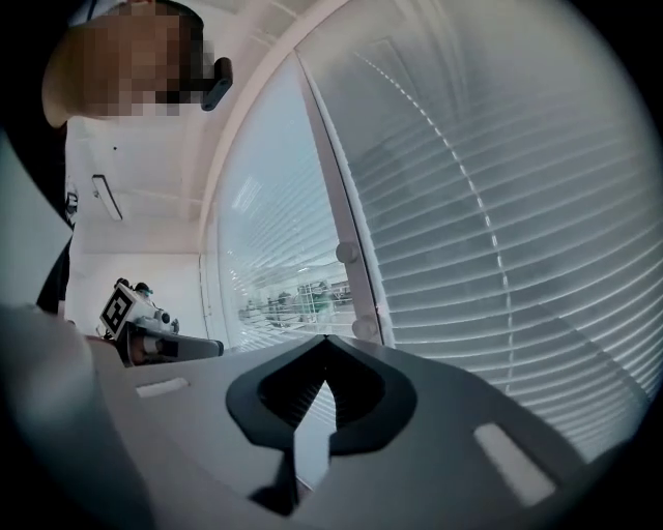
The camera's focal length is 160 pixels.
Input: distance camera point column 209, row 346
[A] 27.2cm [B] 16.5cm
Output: B
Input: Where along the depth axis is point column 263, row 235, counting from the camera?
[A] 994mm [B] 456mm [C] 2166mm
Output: B
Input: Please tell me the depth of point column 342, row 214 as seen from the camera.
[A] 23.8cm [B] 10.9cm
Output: A
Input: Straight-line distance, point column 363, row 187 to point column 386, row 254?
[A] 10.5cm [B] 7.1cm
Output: A
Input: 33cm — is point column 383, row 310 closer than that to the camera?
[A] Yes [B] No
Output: A
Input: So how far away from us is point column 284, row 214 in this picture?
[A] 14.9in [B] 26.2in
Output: A
